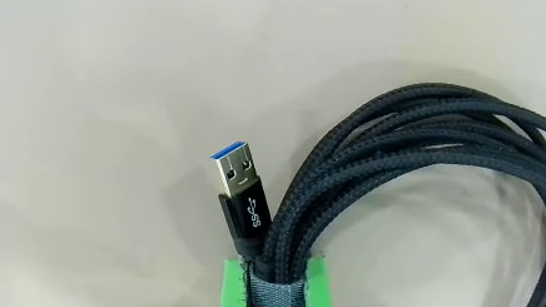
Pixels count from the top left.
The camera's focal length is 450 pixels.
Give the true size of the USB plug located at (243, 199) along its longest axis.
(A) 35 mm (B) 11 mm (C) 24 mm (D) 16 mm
A
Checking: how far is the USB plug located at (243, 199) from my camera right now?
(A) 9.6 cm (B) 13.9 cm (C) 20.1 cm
B
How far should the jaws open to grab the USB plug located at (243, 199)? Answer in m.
0.014 m
